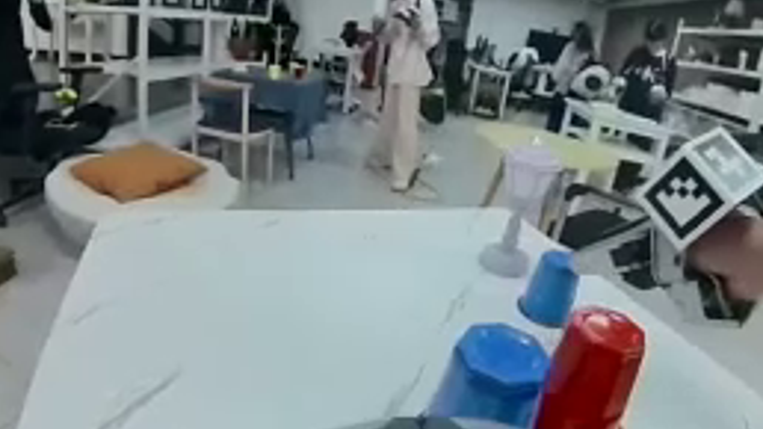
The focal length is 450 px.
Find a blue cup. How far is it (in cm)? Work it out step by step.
Location: (495, 371)
Opposite edges: (449, 365), (541, 388)
Size in pixels = √((541 - 449)² + (388 - 365)²) = 95 px
Physical size ≈ 4.4 cm
Depth = focal length · physical size / size in pixels = 450 · 4.4 / 95 = 20.8 cm
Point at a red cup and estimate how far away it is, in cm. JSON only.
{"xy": [601, 347], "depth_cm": 23.4}
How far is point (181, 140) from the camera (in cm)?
275.9
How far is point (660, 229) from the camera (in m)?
0.358
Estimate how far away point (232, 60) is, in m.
2.914
